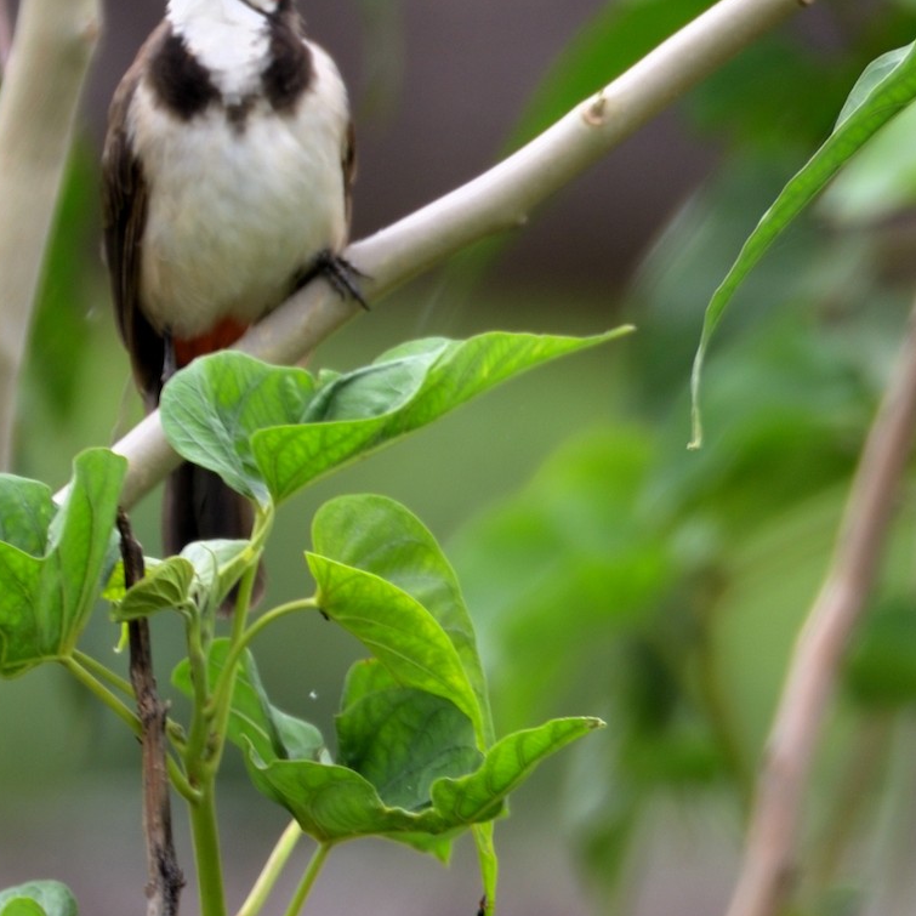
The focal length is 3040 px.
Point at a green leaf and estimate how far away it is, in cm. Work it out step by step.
Location: (335, 405)
Opposite edges: (174, 441), (623, 331)
Size in pixels = √((623 - 174)² + (441 - 331)²) = 462 px
True size ≈ 11.1 cm
Distance from the camera = focal length × true size / size in pixels = 3040 × 11.1 / 462 = 73.0 cm
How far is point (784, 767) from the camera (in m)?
1.008
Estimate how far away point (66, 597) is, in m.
0.702
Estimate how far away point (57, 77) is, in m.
0.932
